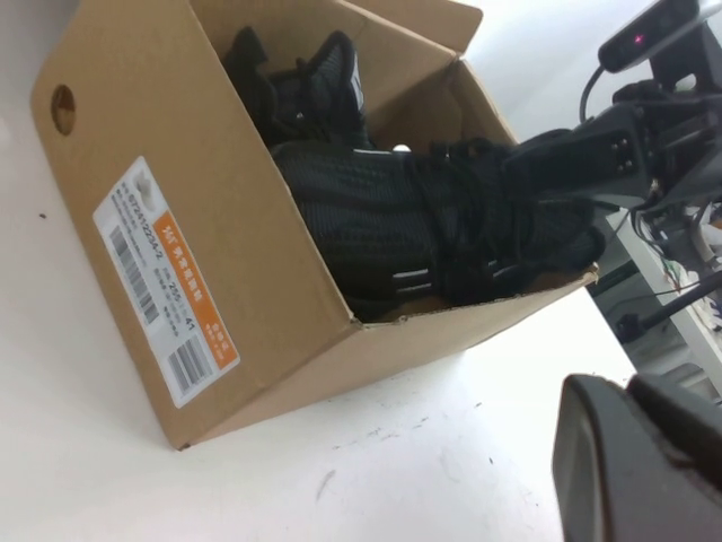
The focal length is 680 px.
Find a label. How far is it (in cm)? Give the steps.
Position in the image: (188, 339)
Edge pixels: (117, 183), (209, 384)
Apparent size = √((209 − 117)² + (384 − 183)²) = 221 px
Actual size ≈ 10.8 cm
Depth = focal length × actual size / apparent size = 680 × 10.8 / 221 = 33.2 cm
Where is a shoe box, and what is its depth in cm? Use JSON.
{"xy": [219, 288], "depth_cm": 29.2}
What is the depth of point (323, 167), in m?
0.355
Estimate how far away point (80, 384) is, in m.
0.309
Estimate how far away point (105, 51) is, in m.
0.326
